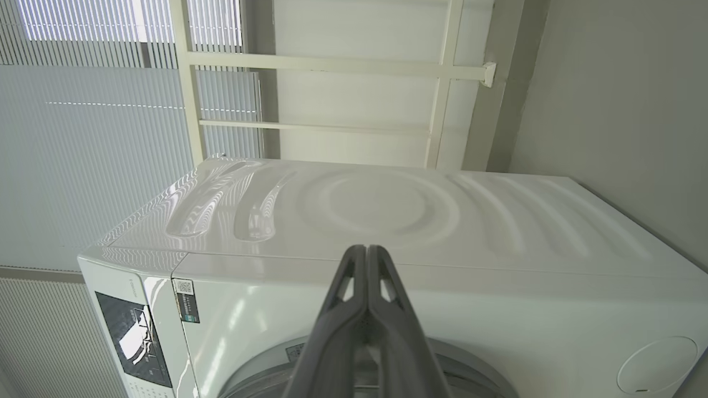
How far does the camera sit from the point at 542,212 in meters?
0.533

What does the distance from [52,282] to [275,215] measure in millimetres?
1492

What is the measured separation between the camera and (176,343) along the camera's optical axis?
0.445 m

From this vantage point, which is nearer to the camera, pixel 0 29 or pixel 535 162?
pixel 535 162

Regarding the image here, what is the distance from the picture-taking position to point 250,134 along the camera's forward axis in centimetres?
114.4

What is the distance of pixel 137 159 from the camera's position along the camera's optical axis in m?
1.219

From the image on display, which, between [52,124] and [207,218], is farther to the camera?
[52,124]

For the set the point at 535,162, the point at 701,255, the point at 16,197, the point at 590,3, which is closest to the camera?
the point at 701,255

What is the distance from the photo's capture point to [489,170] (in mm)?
985

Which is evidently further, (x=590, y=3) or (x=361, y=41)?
(x=361, y=41)

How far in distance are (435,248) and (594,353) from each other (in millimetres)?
215

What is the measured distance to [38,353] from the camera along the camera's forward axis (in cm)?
160.1

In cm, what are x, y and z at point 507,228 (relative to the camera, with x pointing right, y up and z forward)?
(21.3, -4.1, 48.7)

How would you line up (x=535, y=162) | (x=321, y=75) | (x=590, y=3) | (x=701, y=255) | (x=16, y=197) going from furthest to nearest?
(x=16, y=197) > (x=321, y=75) > (x=535, y=162) > (x=590, y=3) > (x=701, y=255)

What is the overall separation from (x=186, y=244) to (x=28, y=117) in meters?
1.212

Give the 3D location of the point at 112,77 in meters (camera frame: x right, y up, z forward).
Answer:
(-0.772, 0.389, 1.115)

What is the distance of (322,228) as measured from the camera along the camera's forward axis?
479mm

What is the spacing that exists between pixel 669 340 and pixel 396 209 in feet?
1.173

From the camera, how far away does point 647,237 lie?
47.6cm

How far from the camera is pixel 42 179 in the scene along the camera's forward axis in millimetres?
1264

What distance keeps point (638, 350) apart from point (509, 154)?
0.654 meters

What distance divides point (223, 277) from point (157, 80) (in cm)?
98.1

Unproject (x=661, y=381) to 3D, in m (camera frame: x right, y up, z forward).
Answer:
(0.376, -0.223, 0.416)
